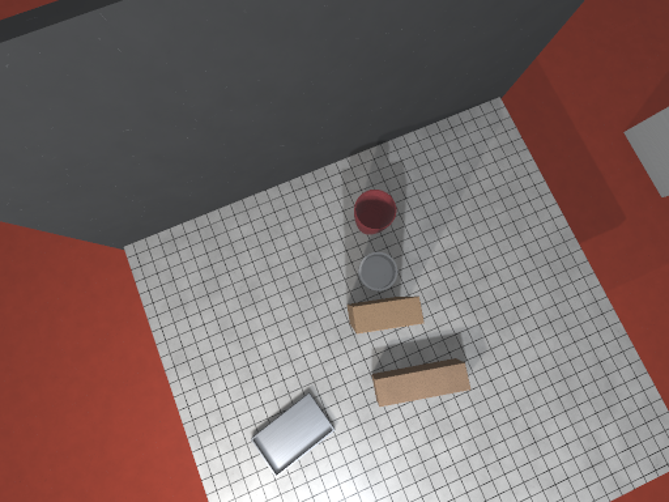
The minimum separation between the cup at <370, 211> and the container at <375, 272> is 3.9 centimetres.
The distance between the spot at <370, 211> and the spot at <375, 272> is 14.1 centimetres.
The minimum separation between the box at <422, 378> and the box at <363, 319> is 10.7 centimetres.
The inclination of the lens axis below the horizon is 82 deg.
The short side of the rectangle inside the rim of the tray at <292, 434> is 8.4 centimetres.
